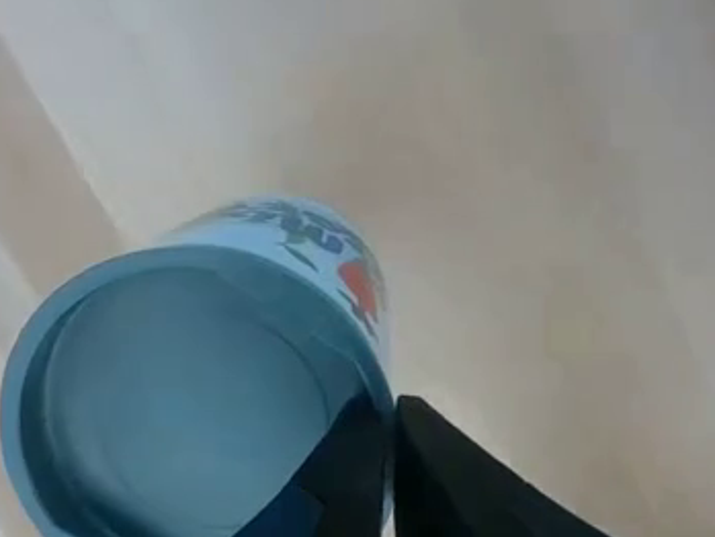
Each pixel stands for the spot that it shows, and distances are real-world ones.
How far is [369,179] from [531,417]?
12.4 cm

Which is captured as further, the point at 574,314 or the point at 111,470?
the point at 574,314

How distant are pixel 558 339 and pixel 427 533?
215 mm

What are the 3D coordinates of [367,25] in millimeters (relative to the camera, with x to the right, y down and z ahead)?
(3, -90, 252)

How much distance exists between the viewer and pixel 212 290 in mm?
112

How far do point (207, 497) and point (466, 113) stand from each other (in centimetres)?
18.7

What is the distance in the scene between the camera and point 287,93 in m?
0.258

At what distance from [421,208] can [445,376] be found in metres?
0.073

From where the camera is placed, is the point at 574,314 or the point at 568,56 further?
the point at 574,314

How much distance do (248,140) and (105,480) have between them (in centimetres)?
17.4

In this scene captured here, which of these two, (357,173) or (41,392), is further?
(357,173)

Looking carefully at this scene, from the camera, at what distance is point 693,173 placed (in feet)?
0.857

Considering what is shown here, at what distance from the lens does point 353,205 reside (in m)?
0.268

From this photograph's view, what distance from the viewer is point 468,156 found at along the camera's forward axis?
26.2 cm

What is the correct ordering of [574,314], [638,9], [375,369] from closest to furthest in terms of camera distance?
[375,369] → [638,9] → [574,314]

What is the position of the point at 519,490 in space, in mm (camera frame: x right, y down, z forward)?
(18, 24, 72)

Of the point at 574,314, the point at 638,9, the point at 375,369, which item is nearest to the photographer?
the point at 375,369

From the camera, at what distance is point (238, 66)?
25.7cm

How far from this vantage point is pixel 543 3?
0.815ft

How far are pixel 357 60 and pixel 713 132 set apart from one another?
13.6cm

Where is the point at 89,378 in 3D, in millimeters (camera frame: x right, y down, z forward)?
(-47, 19, 112)

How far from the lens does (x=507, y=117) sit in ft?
0.849

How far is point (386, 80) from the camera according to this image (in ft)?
0.841
